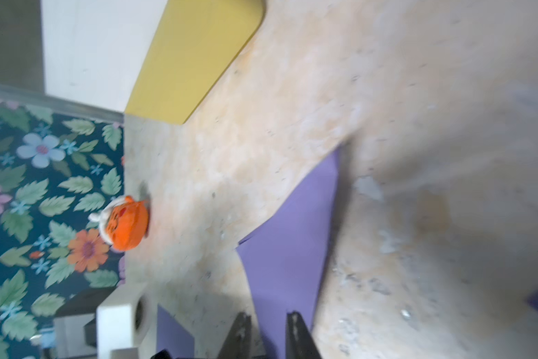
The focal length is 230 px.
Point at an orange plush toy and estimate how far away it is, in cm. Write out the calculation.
Location: (121, 219)
Endpoints: (101, 237), (147, 209)
Span in the image = sqrt((147 - 101)**2 + (237 - 209)**2) = 54 px
Real span ~ 10.1 cm
Distance = focal length * real span / span in the image = 230 * 10.1 / 54 = 43.0 cm
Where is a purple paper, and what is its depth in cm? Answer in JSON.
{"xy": [282, 253], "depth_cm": 17.9}
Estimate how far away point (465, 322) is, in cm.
9.9
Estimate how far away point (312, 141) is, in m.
0.163
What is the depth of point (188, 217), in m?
0.317
